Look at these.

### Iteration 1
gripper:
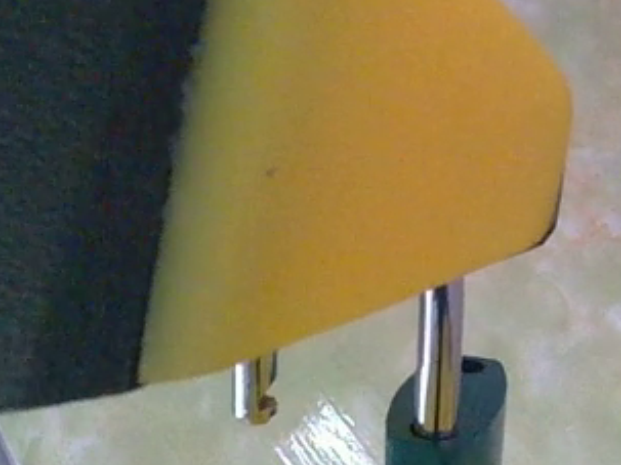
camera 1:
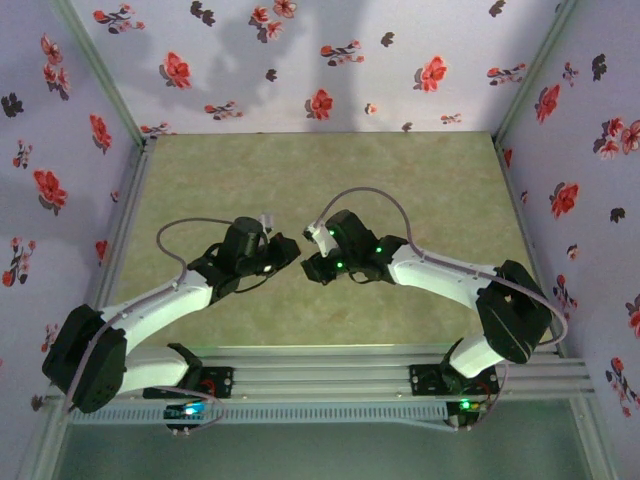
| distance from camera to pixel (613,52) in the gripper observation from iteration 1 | 21 centimeters |
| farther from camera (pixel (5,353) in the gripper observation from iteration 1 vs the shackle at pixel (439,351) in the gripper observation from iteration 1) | the shackle at pixel (439,351) in the gripper observation from iteration 1 |

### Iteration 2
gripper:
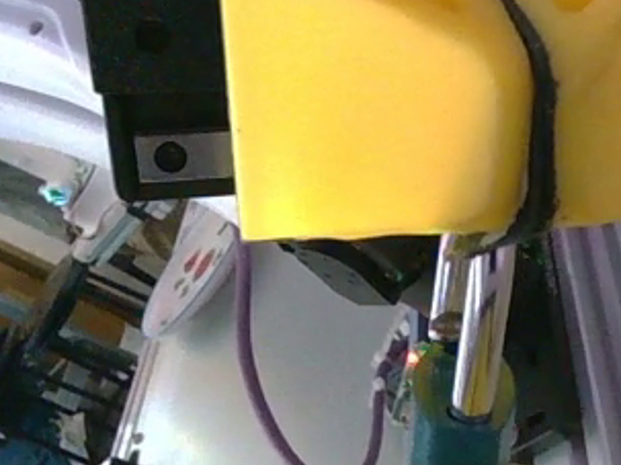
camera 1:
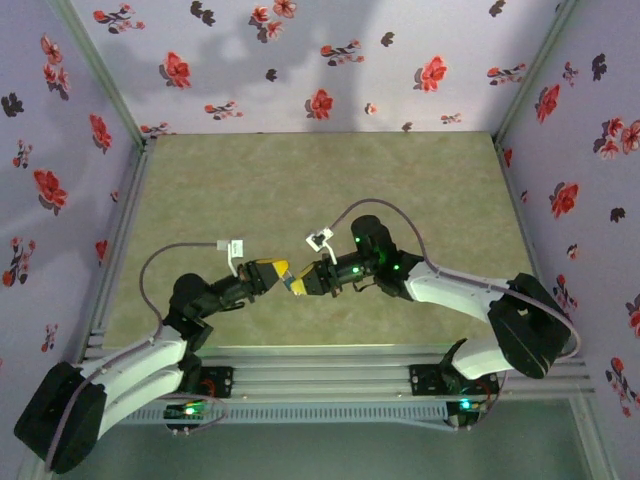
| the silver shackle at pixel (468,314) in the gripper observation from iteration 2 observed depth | 8 centimeters |
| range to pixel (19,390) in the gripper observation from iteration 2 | 286 centimeters |
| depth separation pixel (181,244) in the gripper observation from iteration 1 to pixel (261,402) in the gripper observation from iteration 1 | 3 centimeters |
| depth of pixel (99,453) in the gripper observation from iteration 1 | 27 centimeters |
